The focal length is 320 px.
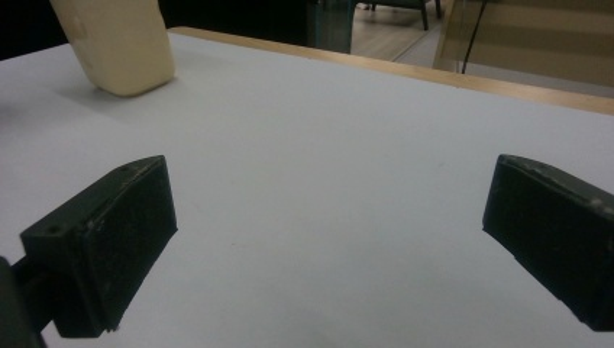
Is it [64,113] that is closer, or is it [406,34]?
[64,113]

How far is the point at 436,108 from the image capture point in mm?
326

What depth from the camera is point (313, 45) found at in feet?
5.442

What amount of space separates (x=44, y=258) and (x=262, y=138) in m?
0.238

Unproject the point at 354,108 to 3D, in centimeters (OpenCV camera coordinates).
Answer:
(5.0, -6.9, 33.1)

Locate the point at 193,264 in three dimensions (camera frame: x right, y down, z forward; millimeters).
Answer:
(-66, 53, 184)

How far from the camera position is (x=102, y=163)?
264 millimetres

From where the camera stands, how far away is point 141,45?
34.2 cm

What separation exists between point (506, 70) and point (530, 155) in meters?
1.452

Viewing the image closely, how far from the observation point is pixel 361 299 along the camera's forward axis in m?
0.164

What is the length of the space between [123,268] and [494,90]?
17.79 inches

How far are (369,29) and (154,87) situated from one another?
3213 millimetres

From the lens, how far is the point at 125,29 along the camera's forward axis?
0.322 meters

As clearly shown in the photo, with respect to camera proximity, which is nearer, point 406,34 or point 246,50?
point 246,50

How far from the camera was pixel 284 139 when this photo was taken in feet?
0.937

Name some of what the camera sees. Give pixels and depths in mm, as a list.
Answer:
- cup [115, 45]: 322 mm

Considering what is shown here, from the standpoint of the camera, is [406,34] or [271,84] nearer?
[271,84]

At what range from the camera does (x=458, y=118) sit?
0.309 m
